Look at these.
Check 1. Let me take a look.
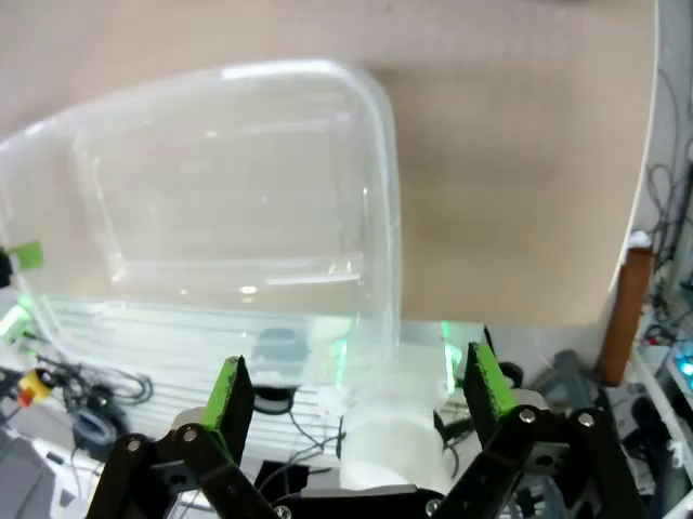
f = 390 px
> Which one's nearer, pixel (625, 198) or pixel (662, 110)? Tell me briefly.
It looks like pixel (625, 198) is nearer.
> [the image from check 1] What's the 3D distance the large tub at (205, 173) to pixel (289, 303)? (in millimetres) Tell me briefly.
I get 139 mm.
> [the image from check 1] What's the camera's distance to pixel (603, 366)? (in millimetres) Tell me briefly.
About 1391 mm from the camera.
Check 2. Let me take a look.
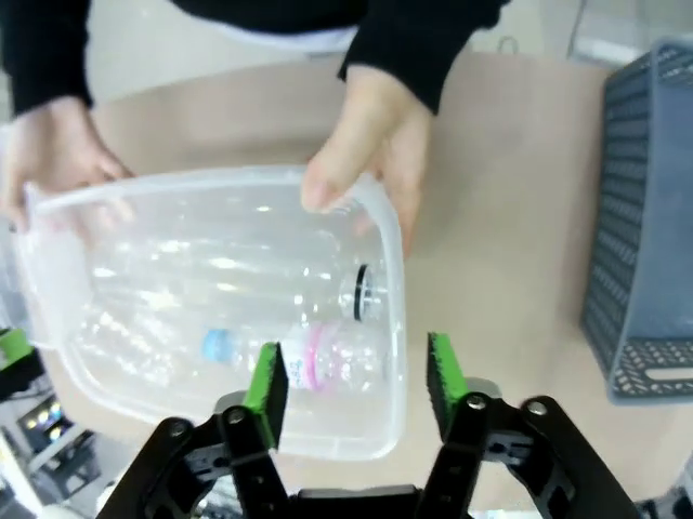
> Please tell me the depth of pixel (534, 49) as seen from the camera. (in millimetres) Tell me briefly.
1048 mm or so.
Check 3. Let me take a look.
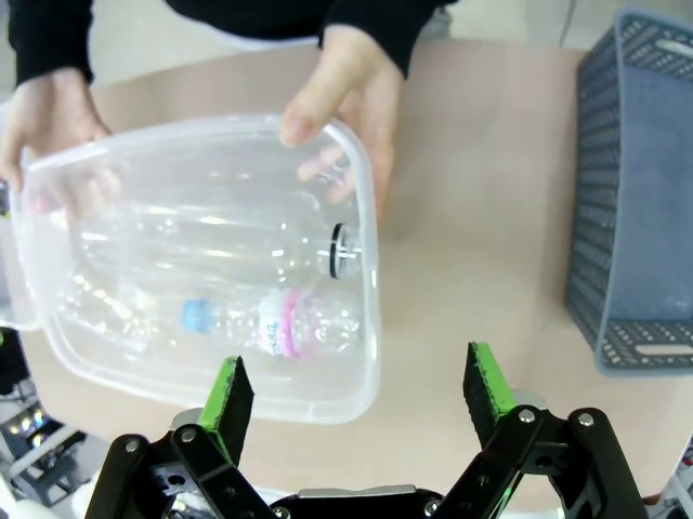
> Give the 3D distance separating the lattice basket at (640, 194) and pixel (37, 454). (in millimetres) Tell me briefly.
That's roughly 2253 mm.
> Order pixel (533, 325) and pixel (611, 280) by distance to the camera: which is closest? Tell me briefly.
Pixel (611, 280).
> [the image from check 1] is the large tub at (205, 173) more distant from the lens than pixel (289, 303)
No.
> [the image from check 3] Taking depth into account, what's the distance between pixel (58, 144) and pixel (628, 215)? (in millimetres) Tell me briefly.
roughly 576 mm
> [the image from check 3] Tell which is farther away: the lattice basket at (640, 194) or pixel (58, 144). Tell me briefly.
Probably the lattice basket at (640, 194).
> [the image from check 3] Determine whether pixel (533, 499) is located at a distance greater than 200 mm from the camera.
Yes.
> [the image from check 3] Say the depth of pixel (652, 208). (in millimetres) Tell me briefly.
Pixel (652, 208) sits about 336 mm away.
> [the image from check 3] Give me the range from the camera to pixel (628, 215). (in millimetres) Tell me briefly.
Maybe 346 mm.
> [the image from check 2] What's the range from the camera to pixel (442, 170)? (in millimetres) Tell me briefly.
369 mm or so.
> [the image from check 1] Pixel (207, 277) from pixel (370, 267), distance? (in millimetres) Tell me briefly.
About 155 mm apart.
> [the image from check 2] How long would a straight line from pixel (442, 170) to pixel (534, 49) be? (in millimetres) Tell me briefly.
Close to 1061 mm.
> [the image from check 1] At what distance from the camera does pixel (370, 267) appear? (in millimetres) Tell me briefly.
Somewhere near 333 mm.
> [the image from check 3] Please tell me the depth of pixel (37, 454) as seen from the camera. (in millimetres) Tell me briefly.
It's about 1295 mm away.
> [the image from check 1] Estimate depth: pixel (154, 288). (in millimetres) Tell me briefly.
Somewhere near 372 mm.
